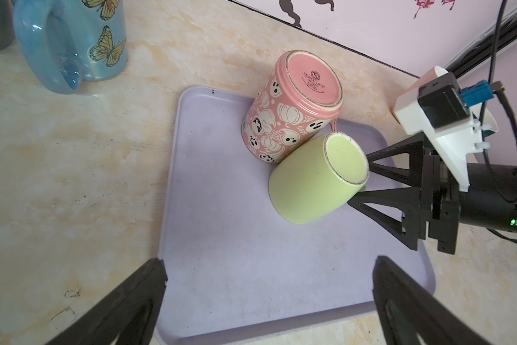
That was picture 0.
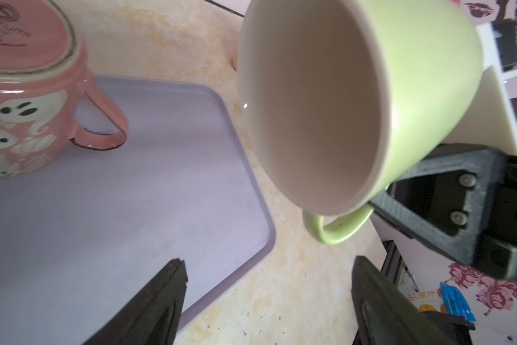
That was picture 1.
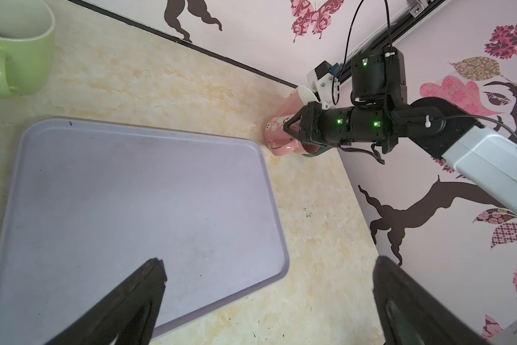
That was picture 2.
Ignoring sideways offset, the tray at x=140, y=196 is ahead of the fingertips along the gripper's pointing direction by 19.1 centimetres.
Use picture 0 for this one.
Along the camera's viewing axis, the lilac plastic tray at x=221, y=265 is 22.2 centimetres out.
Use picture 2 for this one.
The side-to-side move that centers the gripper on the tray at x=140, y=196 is 18.2 centimetres left.
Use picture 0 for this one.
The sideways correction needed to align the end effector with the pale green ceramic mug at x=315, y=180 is 5.0 centimetres right.
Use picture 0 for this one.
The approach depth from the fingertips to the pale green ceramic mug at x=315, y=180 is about 11.9 centimetres.
